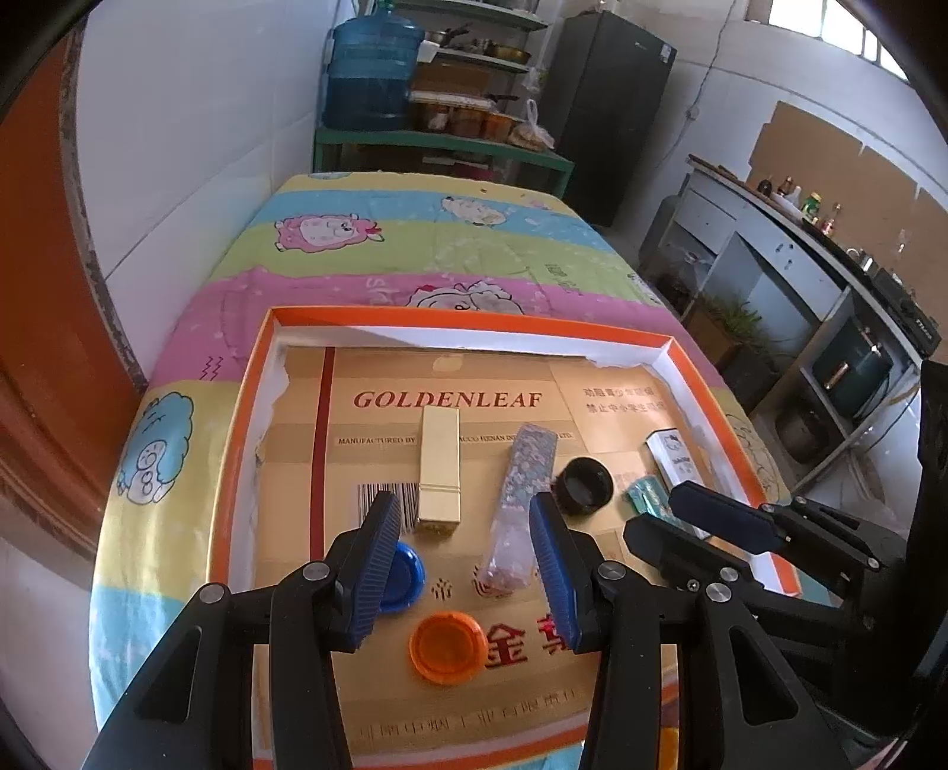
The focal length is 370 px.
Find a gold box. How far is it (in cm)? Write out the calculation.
Location: (441, 469)
Endpoints: (419, 467), (460, 469)
Apparent size = √((460 − 419)² + (469 − 467)²) = 41 px
Real size ≈ 1.8 cm
Distance = focal length × real size / apparent size = 370 × 1.8 / 41 = 16.2 cm
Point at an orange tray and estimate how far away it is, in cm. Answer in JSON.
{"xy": [475, 322], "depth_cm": 22.8}
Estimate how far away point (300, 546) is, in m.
0.14
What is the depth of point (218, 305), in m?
0.23
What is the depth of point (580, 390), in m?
0.24
